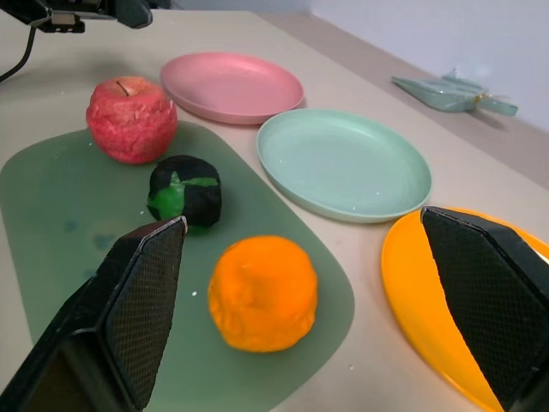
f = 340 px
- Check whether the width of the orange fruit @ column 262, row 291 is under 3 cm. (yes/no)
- no
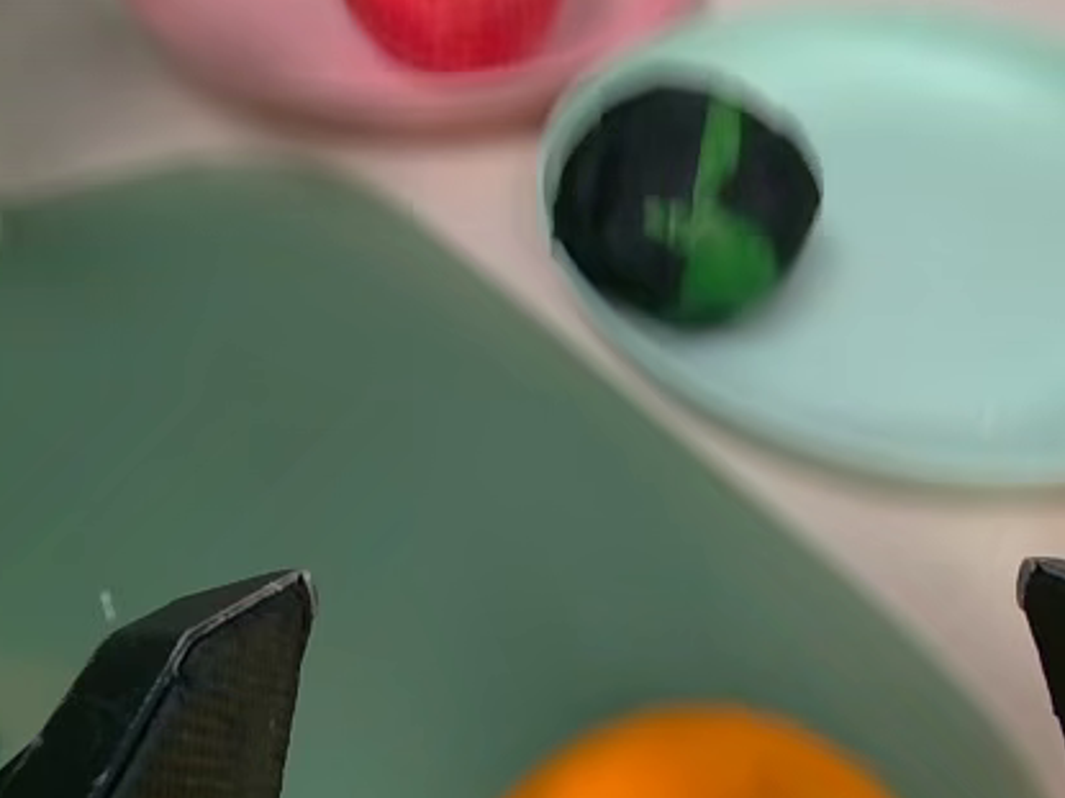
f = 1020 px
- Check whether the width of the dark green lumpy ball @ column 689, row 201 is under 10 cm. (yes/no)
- yes
